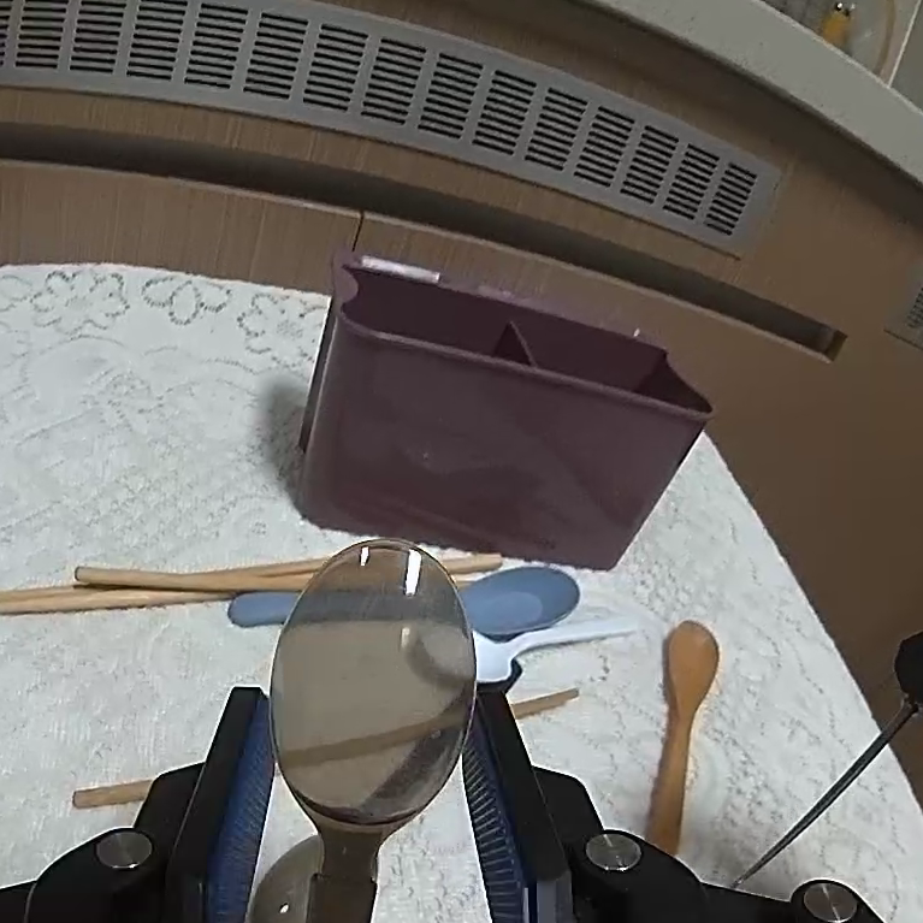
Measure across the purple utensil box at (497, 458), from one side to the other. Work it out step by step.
True size ~ 13.2 cm
Edges: (479, 549), (529, 303)
Size in pixels = sqrt((529 - 479)**2 + (549 - 303)**2) = 251 px
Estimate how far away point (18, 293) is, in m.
0.45
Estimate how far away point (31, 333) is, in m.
0.42
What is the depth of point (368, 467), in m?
0.34
